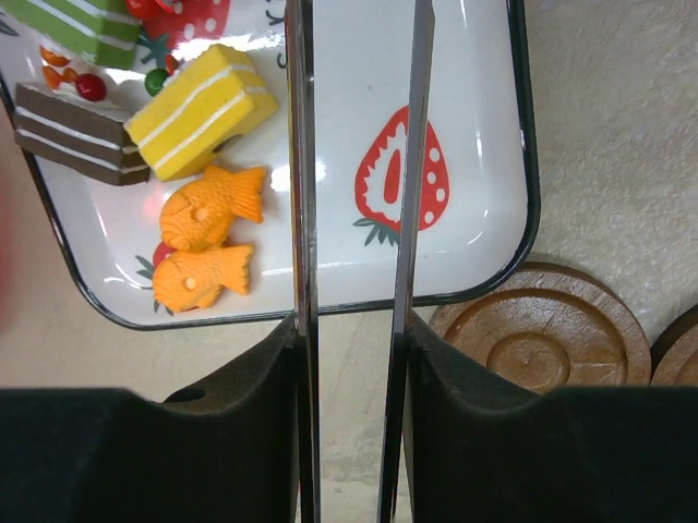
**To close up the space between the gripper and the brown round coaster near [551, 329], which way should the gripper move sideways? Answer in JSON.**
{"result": "right"}

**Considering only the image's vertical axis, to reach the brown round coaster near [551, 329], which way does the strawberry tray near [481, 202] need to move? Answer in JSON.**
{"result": "down"}

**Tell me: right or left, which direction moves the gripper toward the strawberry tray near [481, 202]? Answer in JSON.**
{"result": "right"}

